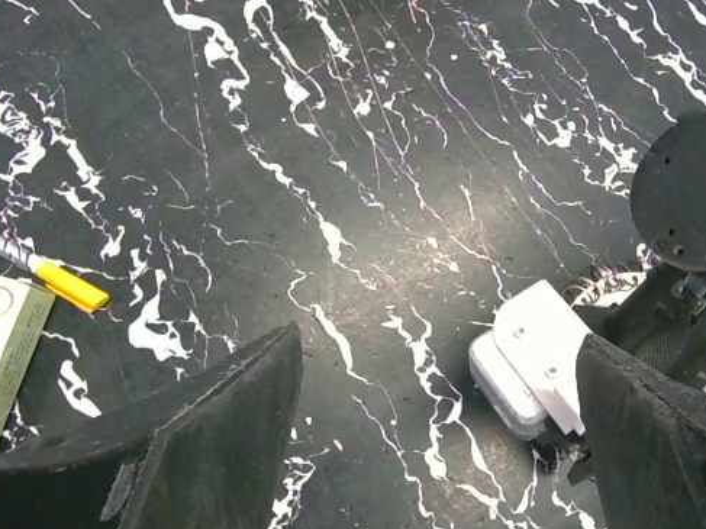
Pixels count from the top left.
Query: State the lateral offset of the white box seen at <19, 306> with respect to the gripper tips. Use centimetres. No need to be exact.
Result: Left 23 centimetres
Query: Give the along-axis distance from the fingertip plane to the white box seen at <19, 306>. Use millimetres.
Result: Roughly 99 millimetres
